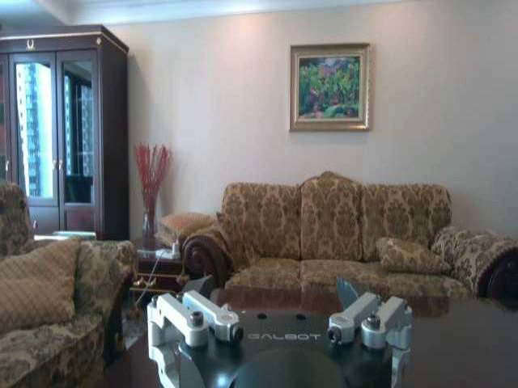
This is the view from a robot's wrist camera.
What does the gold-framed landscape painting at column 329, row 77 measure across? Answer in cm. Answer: About 79.3 centimeters across.
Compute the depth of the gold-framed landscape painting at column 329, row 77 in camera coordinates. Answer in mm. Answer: The camera is 2699 millimeters from the gold-framed landscape painting at column 329, row 77.
